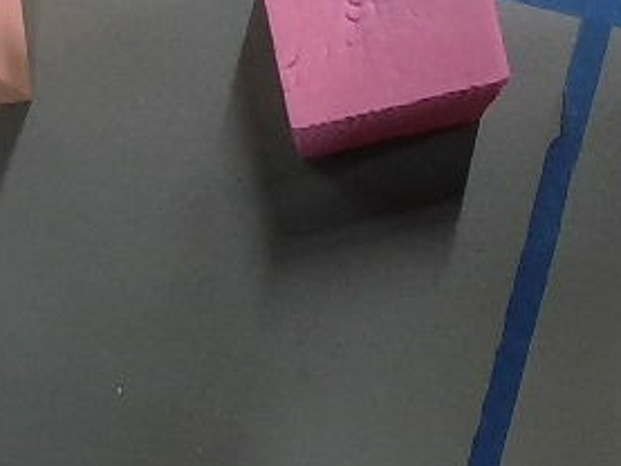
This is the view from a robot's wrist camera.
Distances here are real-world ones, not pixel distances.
<question>Length of the straight line joining the point at (169, 379) and the point at (16, 77)? No need to be exact. Don't use digits.</question>
<answer>Eleven centimetres</answer>
<question>How far is the point at (570, 415) located from the point at (433, 171)? No need to be exact. Don't use digits.</question>
<answer>Nine centimetres</answer>
<question>Need depth of the point at (16, 77) from the camera. No need to be exact. Don't use digits.</question>
<answer>Thirty-three centimetres</answer>
<question>depth from camera for the point at (570, 415)
No need to be exact. Don't use digits.</question>
<answer>Thirty-three centimetres</answer>
<question>Can you estimate how far the point at (7, 406) is from the point at (550, 458)? No need to be exact. Don't use digits.</question>
<answer>Eighteen centimetres</answer>
<question>What is the depth value of the point at (433, 171)? No need to be exact. Don't use digits.</question>
<answer>Thirty-three centimetres</answer>
